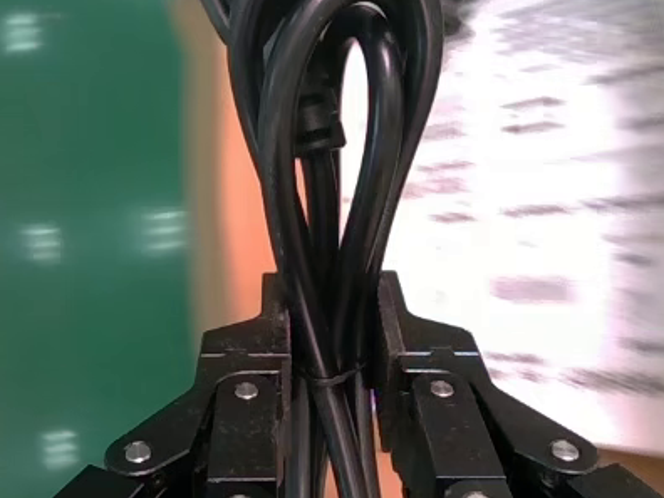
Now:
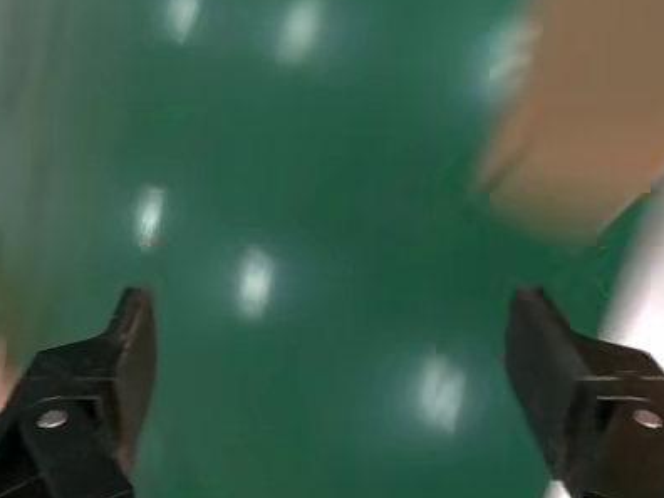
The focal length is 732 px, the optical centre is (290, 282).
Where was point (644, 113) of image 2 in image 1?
hidden
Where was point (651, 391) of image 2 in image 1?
on the gripper
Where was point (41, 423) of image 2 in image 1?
on the gripper
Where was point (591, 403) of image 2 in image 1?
on the gripper
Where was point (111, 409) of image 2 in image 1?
on the gripper
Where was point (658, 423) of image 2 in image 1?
on the gripper
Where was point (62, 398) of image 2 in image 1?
on the gripper
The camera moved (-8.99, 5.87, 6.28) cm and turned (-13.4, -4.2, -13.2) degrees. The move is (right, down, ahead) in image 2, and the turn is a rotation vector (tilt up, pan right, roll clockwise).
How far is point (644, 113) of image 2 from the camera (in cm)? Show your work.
Same point in image 1: hidden, so can't triangulate
Depth by eye ≈ 27.7 cm
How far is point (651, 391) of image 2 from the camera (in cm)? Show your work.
Same point in image 1: it moves with the camera, so can't triangulate
Depth by eye ≈ 12.4 cm
